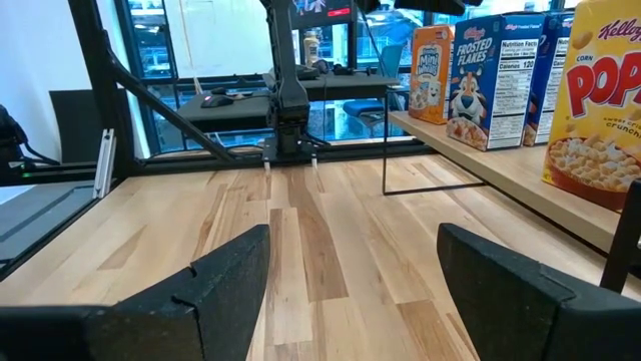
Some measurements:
Can you tell how far point (49, 23) is from the camera?

Its depth is about 2808 millimetres.

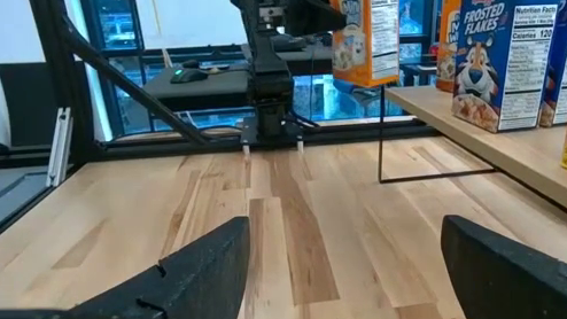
Can you tell how far point (18, 59) is from the camera?

Its depth is about 3147 millimetres.

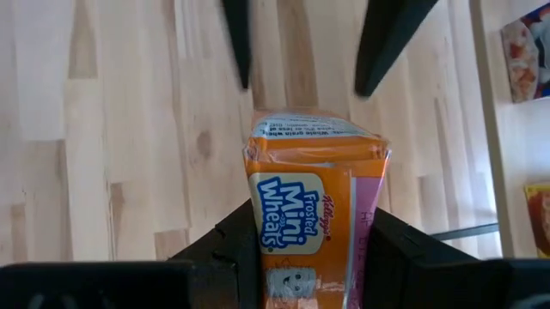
Can you tell how far point (229, 82) is from the camera?

Its depth is about 356 millimetres.

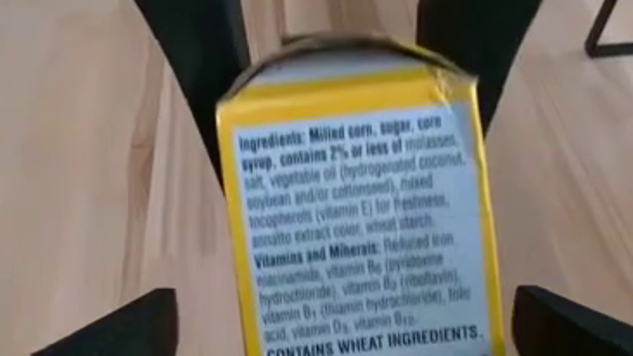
Can you tell how far point (498, 313) is from the camera?

Its depth is about 88 millimetres.

